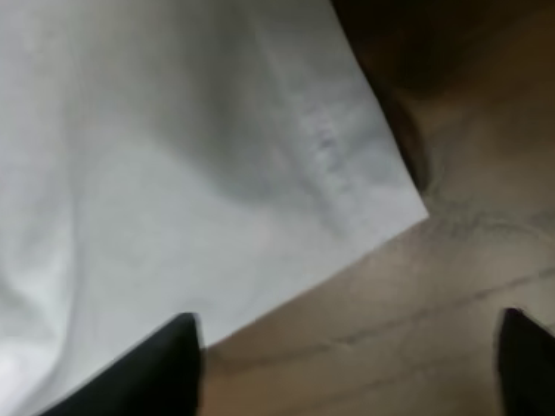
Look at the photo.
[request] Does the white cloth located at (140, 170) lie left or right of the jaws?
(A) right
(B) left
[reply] (B)
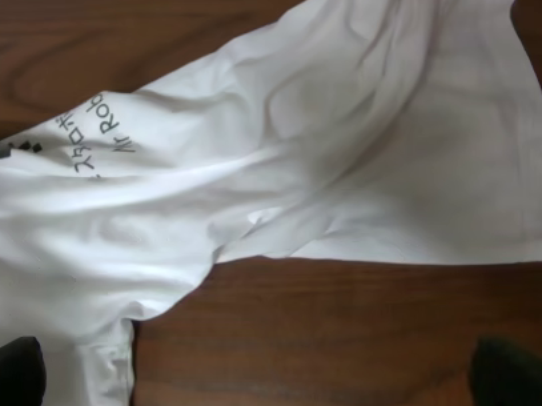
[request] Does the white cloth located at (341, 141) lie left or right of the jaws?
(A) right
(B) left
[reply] (A)
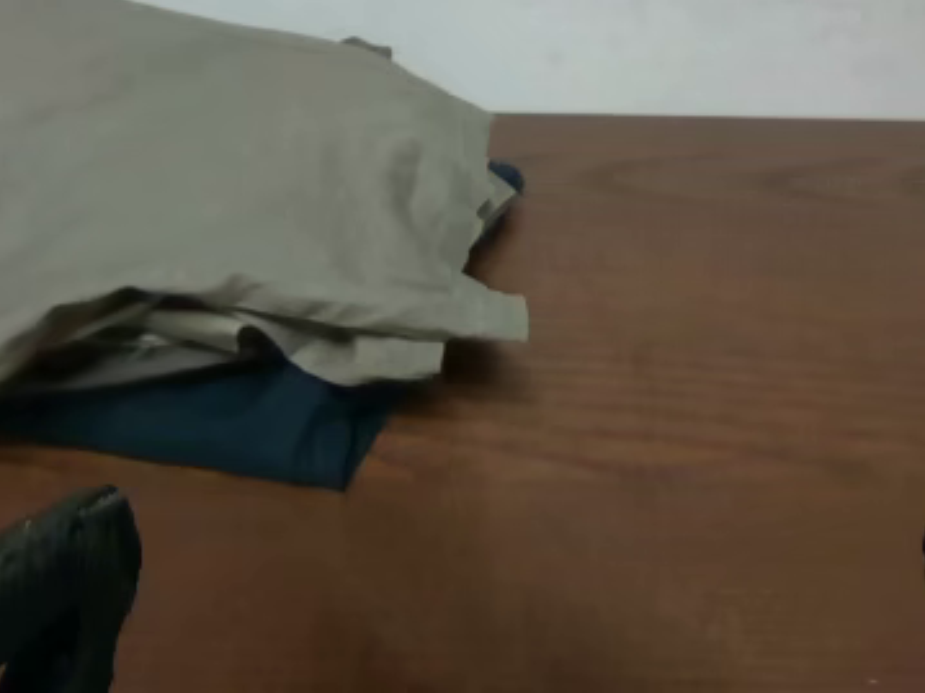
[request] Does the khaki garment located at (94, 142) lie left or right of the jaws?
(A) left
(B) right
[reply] (A)
